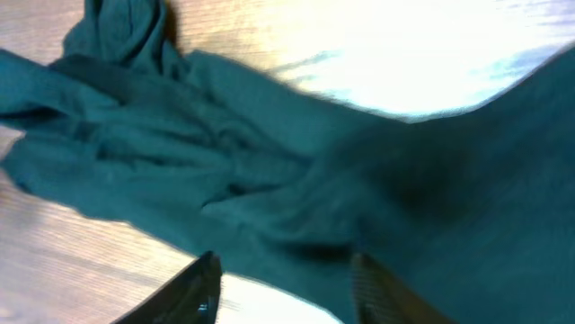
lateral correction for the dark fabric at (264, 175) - left
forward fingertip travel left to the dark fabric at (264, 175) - 0.102 m
